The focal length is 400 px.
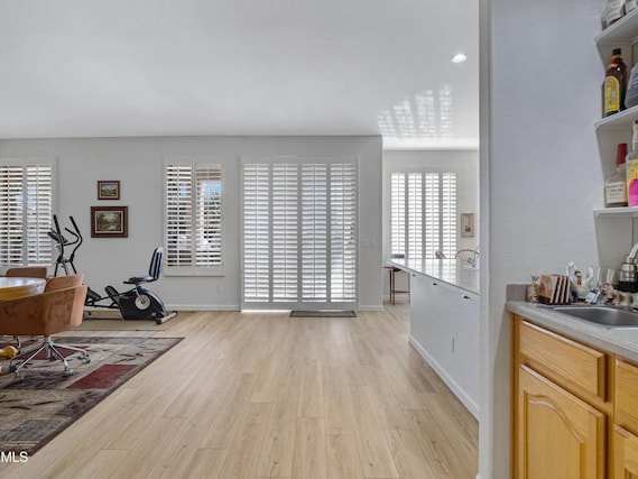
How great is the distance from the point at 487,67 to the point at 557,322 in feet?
3.74

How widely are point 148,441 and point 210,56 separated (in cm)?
307

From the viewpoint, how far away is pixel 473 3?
2734 millimetres

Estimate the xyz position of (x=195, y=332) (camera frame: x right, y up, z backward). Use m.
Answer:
(-1.56, -1.18, -4.96)

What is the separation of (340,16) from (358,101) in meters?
1.88

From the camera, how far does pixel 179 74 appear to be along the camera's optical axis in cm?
390

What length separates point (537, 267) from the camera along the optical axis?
182 cm

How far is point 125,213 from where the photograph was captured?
20.8ft

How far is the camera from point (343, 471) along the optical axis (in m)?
2.03

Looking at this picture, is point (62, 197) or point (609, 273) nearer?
point (609, 273)

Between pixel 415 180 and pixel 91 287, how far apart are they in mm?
6027

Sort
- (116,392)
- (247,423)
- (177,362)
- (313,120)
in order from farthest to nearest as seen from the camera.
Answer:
(313,120)
(177,362)
(116,392)
(247,423)

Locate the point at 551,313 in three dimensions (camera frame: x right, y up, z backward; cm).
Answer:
(89, -28, -155)

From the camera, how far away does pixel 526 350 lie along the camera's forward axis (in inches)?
65.8

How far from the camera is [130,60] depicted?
3556 mm

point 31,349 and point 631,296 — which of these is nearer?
point 631,296

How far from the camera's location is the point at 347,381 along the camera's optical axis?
3293mm

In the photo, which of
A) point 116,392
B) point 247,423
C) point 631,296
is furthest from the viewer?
point 116,392

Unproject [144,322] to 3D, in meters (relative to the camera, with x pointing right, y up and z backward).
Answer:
(-2.50, -1.19, -5.58)

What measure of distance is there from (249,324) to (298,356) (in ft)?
5.21

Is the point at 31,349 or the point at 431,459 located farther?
the point at 31,349

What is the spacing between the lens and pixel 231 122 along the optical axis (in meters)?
5.60

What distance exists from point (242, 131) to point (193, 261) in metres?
2.20
